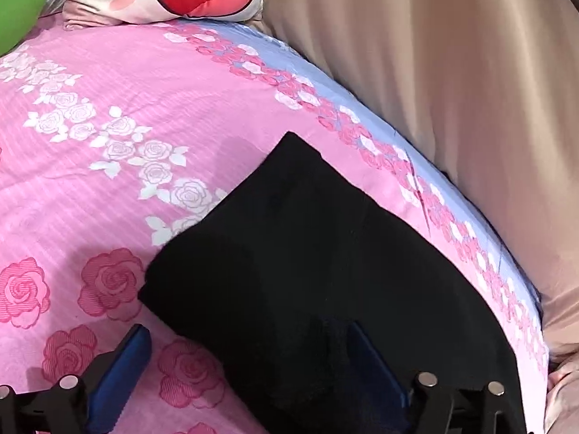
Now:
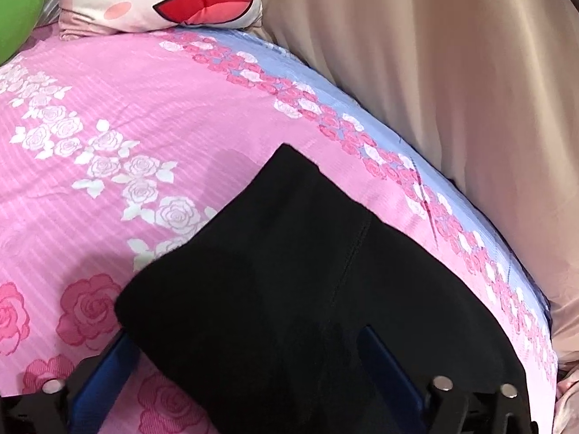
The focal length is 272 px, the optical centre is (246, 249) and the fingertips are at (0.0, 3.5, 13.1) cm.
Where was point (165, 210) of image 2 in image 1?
[180, 191]
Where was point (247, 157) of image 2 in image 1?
[253, 144]
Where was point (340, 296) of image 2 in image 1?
[342, 272]
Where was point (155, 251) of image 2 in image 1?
[171, 228]
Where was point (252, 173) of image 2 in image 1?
[258, 159]
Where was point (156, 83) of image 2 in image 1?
[163, 73]
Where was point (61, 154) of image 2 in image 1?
[76, 138]
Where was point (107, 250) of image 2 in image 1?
[126, 226]
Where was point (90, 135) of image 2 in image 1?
[103, 120]
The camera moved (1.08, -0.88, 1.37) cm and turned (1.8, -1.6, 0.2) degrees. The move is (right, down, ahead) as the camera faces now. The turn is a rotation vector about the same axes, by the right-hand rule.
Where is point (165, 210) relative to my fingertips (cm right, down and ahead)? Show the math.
In image 1: (180, 191)
Lens distortion: small
Without the rotation = (180, 191) rotated by (-1.8, 1.6, -0.2) degrees = (188, 200)
Parallax in x = 188 - 165 = 23 px
Pixels from centre = 188 - 246 = -58 px
Depth = (focal length * move right - pixels from centre * move ahead) / parallax = (272 * 1.08 - (-58) * 1.37) / 23 = (293.76 - (-79.46)) / 23 = 373.22 / 23 = 16.2 cm
Right of the camera ~ -5.0 cm
Down from the camera ~ -2.4 cm
Offset = (right, down, depth) - fingertips = (-5.0, -2.4, 16.2) - (0.0, 3.5, 13.1) = (-5.0, -5.9, 3.1) cm
Between the fingers? no
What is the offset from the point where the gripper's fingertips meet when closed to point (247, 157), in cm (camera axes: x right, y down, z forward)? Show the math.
In image 1: (253, 144)
Lens distortion: small
Without the rotation = (253, 144) rotated by (-1.8, 1.6, -0.2) degrees = (260, 154)
Parallax in x = 260 - 247 = 13 px
Pixels from centre = 260 - 246 = 14 px
Depth = (focal length * move right - pixels from centre * move ahead) / parallax = (272 * 1.08 - 14 * 1.37) / 13 = (293.76 - 19.18) / 13 = 274.58 / 13 = 21.1 cm
Right of the camera ~ 0.1 cm
Down from the camera ~ -7.5 cm
Offset = (right, down, depth) - fingertips = (0.1, -7.5, 21.1) - (0.0, 3.5, 13.1) = (0.1, -11.0, 8.0) cm
Between the fingers? no
